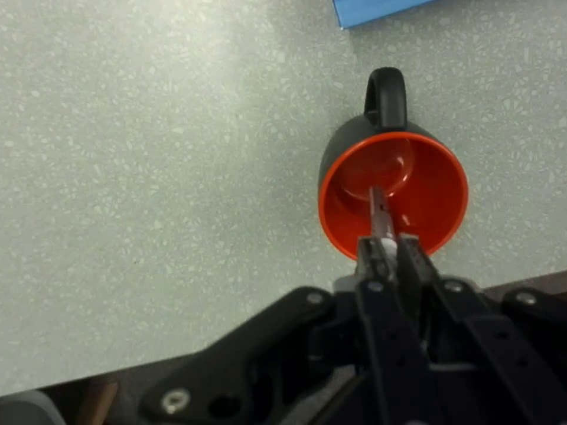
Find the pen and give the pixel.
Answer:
(380,215)

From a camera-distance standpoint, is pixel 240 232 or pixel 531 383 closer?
pixel 531 383

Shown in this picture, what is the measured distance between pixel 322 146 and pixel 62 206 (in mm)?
213

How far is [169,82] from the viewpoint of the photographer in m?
0.310

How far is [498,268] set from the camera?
0.369 meters

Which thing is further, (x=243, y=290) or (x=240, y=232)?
(x=243, y=290)

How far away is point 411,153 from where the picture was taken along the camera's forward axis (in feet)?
1.017

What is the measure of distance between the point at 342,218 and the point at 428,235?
5.7 centimetres

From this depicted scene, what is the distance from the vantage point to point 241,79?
1.008ft

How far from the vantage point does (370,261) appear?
0.146 meters

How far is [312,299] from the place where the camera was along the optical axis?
0.118 meters

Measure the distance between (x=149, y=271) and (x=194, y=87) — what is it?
6.52 inches

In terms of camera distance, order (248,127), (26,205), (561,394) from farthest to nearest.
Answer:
(26,205), (248,127), (561,394)

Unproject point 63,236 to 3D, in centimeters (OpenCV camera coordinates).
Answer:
(-18.2, 2.0, 37.1)

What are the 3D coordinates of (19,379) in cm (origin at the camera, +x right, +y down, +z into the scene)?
(-26.2, 16.6, 44.6)

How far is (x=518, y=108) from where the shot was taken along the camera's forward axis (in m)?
0.308

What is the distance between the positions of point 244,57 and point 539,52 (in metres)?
0.204

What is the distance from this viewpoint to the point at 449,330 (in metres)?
0.109
